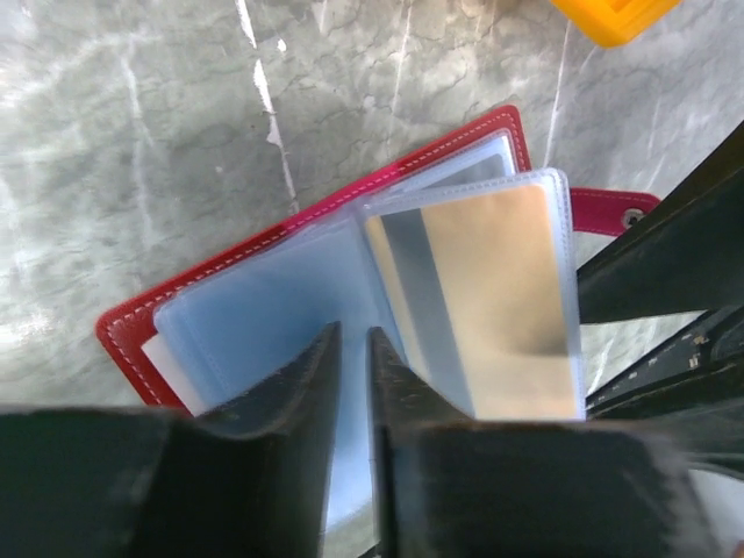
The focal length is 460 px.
How far in the gripper's pointing direction does the yellow bin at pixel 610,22 lie beyond the fingertips?
The gripper's remaining advance to be level with the yellow bin is 0.08 metres.

How far should you strafe to line up with the red cover at pixel 124,326?
Relative to the jaws, the side-to-side position of the red cover at pixel 124,326 is 0.06 metres to the left.

left or right for the yellow bin
Compared with the jaws, the yellow bin is off to the right.

